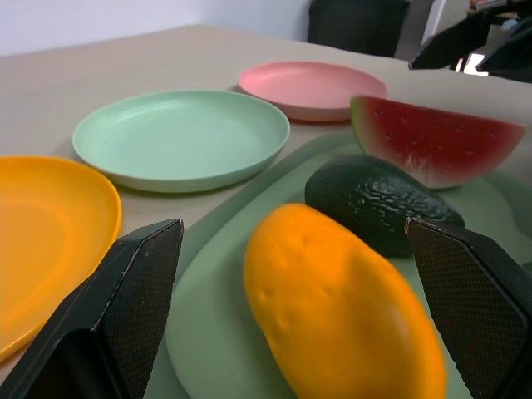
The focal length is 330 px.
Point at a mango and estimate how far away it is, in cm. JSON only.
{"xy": [350, 332], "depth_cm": 10.6}
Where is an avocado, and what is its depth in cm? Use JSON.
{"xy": [364, 193], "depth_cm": 16.9}
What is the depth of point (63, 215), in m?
0.217
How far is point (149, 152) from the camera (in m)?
0.293
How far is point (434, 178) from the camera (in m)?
0.246
